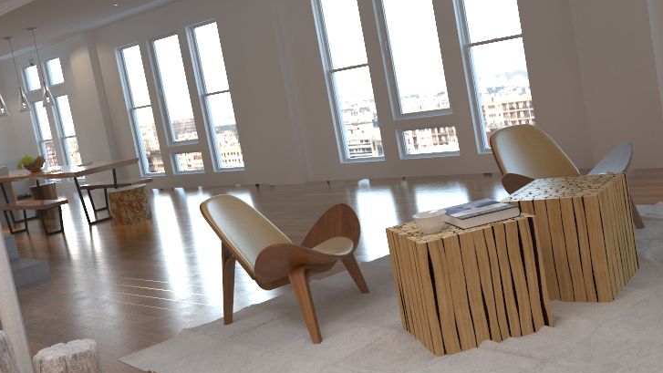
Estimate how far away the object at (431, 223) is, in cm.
362.7
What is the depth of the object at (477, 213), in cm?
373.0
